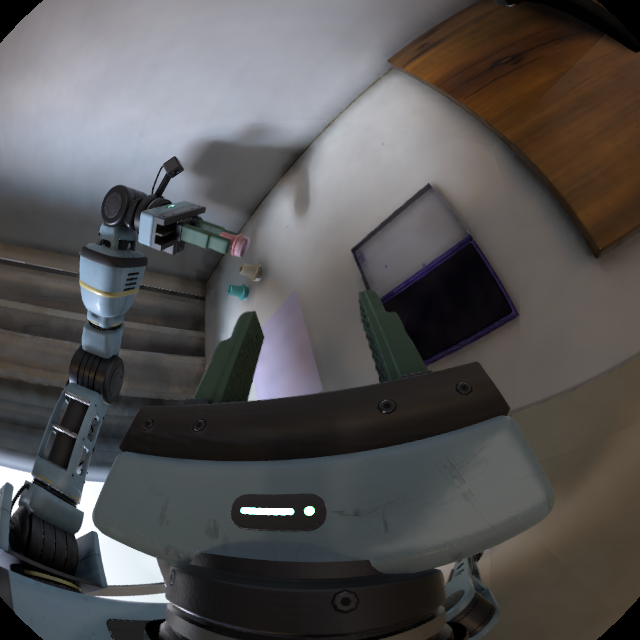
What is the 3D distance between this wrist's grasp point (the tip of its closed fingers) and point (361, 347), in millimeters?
124

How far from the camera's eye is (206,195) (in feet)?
1.537

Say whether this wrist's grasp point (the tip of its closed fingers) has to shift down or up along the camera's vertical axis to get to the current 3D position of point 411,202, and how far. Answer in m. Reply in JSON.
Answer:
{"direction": "up", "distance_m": 0.118}

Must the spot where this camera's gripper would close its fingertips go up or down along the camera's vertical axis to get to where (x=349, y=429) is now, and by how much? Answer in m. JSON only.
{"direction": "down", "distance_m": 0.028}

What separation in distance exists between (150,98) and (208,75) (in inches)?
4.15

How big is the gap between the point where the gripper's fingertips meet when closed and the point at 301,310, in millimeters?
195

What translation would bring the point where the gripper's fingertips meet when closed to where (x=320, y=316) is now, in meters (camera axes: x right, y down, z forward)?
(0.007, -0.002, 0.164)

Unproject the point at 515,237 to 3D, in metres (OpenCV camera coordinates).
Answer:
(0.155, -0.066, 0.154)

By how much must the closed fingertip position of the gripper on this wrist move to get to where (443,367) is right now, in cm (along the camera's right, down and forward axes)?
(10.9, 4.2, 3.9)

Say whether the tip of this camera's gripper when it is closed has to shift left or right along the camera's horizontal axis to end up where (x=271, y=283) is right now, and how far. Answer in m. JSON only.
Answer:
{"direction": "left", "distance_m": 0.075}

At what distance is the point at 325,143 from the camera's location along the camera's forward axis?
14.62 inches

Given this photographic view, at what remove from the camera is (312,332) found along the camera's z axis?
1.063ft

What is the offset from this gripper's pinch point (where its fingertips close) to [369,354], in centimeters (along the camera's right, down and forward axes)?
(5.7, 3.8, 10.0)

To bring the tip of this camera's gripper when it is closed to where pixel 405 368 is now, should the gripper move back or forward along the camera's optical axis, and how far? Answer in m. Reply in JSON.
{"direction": "back", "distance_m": 0.069}

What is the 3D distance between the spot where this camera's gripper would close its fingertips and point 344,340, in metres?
0.135

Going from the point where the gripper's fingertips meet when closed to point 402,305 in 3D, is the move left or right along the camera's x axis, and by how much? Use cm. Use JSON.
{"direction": "right", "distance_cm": 8.1}

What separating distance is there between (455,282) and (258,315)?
33.9 cm

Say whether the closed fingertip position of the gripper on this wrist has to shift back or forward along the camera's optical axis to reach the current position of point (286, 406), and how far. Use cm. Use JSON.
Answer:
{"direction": "back", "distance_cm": 8.9}

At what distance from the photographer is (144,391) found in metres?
0.562

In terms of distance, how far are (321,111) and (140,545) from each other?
0.526 metres
